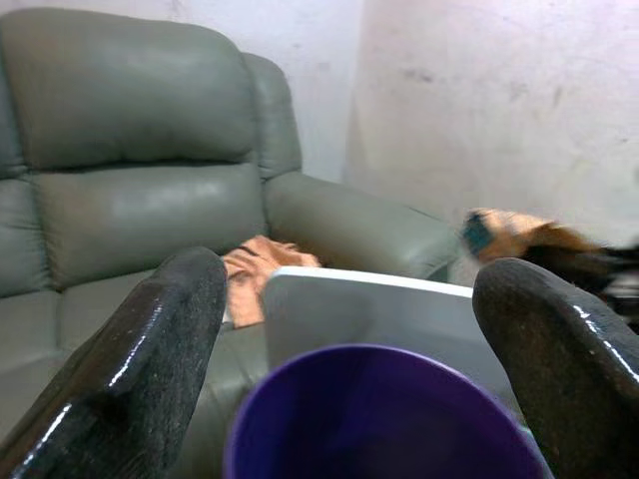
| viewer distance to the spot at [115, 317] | 66 millimetres |
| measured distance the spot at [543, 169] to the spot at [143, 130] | 956 millimetres |
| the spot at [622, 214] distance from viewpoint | 863 millimetres |
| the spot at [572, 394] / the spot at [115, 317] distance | 77 millimetres |
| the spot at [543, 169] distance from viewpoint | 984 millimetres |
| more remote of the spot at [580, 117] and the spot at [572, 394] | the spot at [580, 117] |
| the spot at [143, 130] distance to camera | 914 millimetres |
